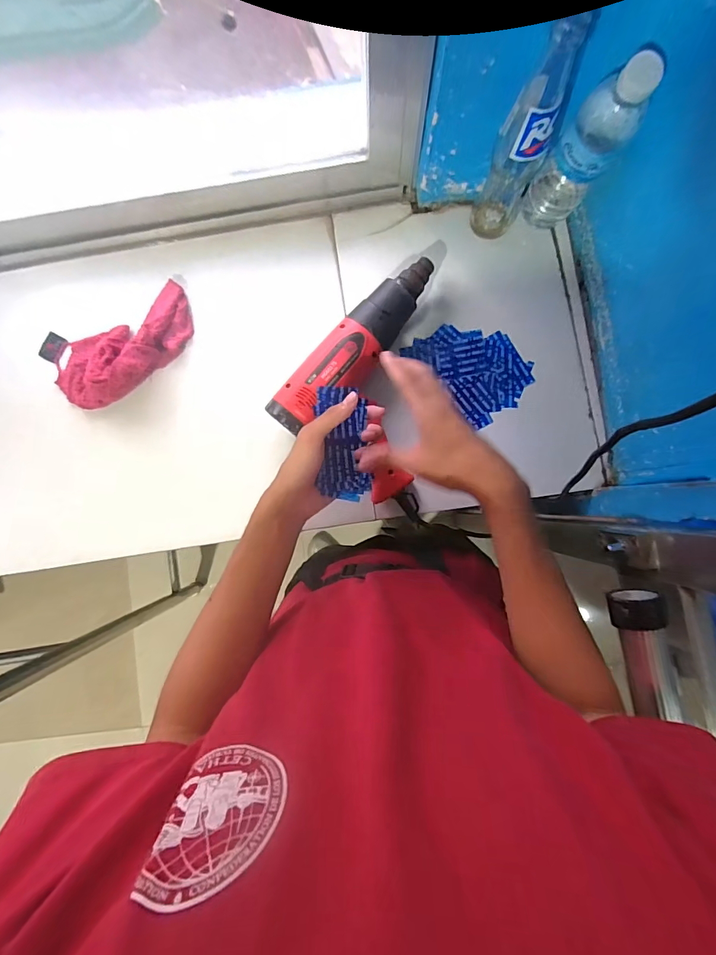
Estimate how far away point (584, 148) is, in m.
0.425
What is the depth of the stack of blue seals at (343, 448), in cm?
44.9
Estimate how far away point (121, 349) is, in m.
0.527
